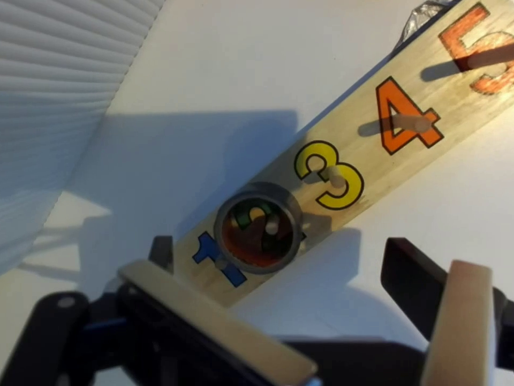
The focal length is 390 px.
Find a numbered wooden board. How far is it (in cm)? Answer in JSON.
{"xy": [421, 86], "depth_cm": 19.4}
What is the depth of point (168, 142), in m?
0.247
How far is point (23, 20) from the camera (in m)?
0.138
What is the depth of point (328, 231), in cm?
22.2
